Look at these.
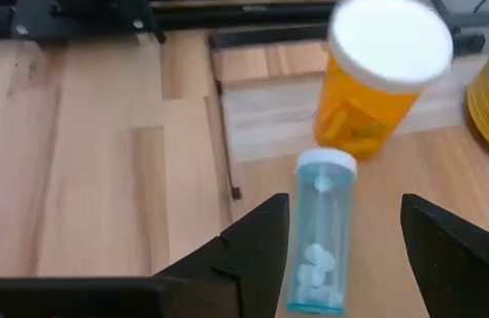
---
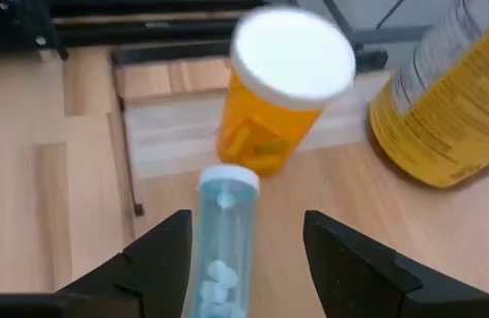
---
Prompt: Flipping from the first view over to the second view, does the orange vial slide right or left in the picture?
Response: left

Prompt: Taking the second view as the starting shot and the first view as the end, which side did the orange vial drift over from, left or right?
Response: left

